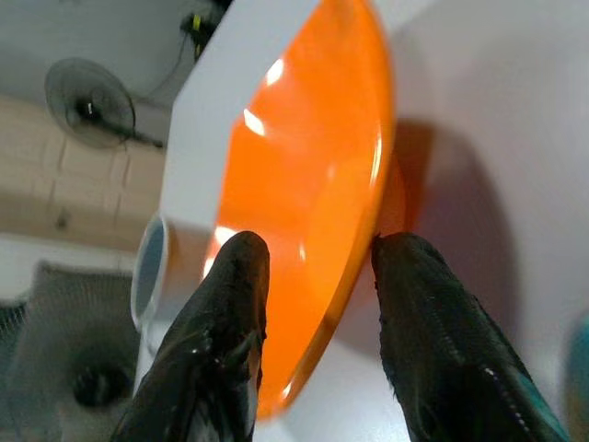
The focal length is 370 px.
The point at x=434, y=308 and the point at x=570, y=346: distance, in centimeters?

around 7.3 centimeters

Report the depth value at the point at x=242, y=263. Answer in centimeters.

around 8.1 centimeters

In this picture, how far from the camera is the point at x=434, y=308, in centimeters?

around 6.6 centimeters

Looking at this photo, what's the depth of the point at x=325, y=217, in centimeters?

around 22.2 centimeters

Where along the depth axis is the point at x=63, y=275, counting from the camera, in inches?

around 30.6 inches

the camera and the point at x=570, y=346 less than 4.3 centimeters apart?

no

